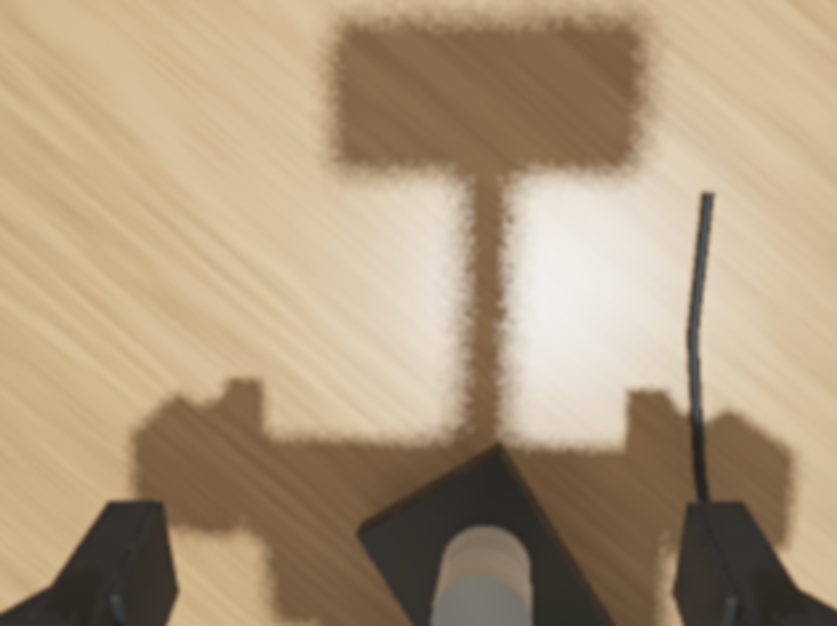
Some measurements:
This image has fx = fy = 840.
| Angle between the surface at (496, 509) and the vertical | 90 deg |
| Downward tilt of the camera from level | 80 deg |
